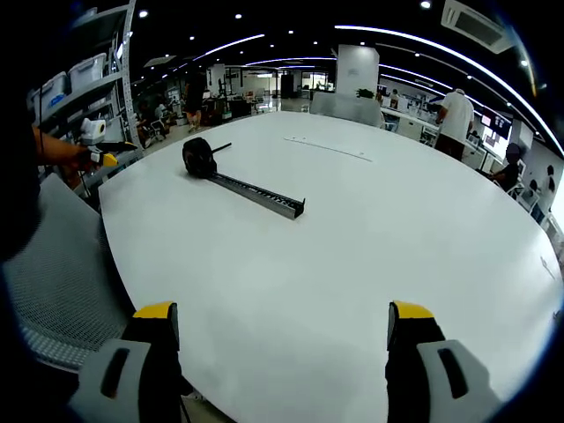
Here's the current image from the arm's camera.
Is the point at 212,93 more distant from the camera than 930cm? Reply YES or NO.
NO
